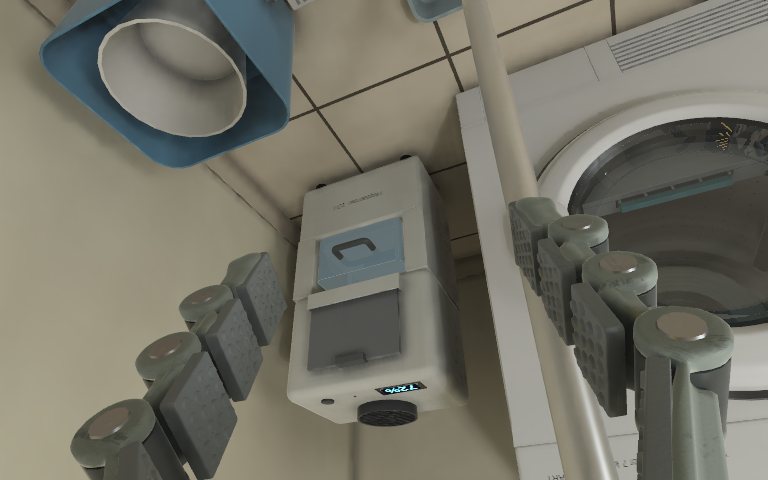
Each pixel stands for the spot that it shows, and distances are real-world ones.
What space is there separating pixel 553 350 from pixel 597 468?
0.054m

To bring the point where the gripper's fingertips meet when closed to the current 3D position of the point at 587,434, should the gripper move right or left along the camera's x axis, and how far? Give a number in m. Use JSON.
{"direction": "right", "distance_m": 0.086}

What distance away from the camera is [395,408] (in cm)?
93.2

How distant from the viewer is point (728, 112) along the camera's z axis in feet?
2.271

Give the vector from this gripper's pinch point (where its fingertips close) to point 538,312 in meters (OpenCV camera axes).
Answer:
(0.077, 0.026, 0.099)

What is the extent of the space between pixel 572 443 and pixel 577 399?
0.76 inches

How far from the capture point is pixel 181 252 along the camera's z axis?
0.958m

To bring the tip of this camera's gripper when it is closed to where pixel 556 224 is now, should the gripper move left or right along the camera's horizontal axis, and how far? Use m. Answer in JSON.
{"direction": "right", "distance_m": 0.044}

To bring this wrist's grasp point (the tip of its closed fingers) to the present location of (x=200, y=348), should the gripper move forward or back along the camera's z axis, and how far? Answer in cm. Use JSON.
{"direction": "back", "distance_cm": 3.2}

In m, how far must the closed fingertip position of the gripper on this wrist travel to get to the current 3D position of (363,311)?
0.809

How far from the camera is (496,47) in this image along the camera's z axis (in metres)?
0.379

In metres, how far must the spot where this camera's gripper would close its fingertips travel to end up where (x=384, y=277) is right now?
0.813

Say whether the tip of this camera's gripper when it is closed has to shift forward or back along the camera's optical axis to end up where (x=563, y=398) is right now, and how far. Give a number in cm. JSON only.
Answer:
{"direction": "forward", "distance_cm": 7.2}

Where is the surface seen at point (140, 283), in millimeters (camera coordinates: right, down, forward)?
(-430, 77, 847)

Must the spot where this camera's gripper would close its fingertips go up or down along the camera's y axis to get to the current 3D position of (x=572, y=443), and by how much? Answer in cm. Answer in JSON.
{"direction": "down", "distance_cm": 7.8}

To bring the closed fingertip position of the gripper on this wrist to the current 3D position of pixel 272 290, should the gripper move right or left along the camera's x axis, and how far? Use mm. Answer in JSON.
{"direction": "left", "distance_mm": 40}

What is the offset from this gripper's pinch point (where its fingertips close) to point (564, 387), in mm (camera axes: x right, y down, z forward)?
(81, 57, 73)

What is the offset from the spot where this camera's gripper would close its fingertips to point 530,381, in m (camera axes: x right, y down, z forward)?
(0.193, 0.177, 0.491)

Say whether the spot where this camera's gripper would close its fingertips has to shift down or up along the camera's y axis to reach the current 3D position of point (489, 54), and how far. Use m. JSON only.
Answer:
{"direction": "up", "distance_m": 0.155}
